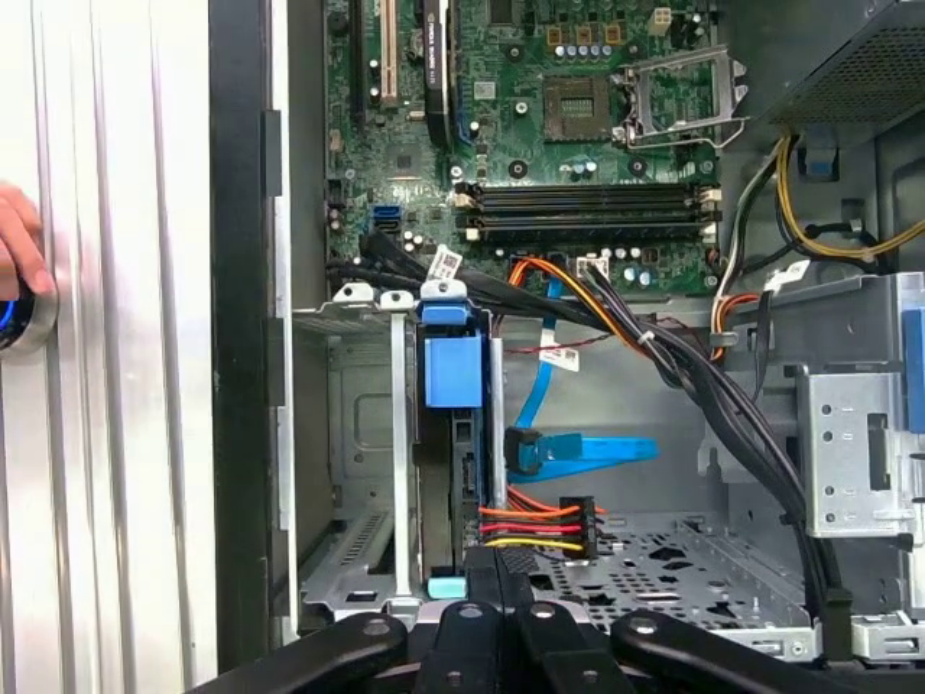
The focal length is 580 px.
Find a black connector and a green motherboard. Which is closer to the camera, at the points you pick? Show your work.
Black connector: at (586, 502), depth ≈ 22.7 cm
Green motherboard: at (531, 64), depth ≈ 36.4 cm
Depths: 22.7 < 36.4
Closer to the camera: black connector
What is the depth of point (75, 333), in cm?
38.3
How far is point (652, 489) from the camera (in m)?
0.37
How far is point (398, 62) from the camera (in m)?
0.36
